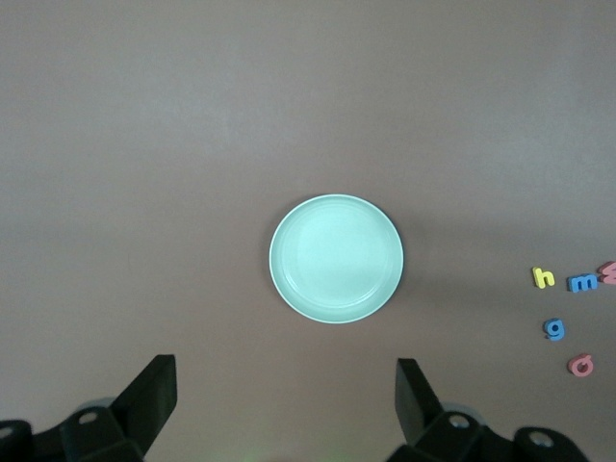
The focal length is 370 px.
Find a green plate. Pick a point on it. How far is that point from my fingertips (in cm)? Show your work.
Where the fingertips would meet: at (287, 376), depth: about 16.4 cm
Green plate: at (336, 258), depth: about 57.7 cm
Ahead = object depth - fingertip depth = 57.7 - 16.4 = 41.3 cm
Right of the fingertips: about 4.9 cm
Down from the fingertips: about -2.6 cm
Straight-line distance = sqrt(ahead^2 + right^2 + down^2) = sqrt(41.3^2 + 4.9^2 + (-2.6)^2) = 41.7 cm
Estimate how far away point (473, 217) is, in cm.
55.9
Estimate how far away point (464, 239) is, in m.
0.566
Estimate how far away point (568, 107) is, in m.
0.523
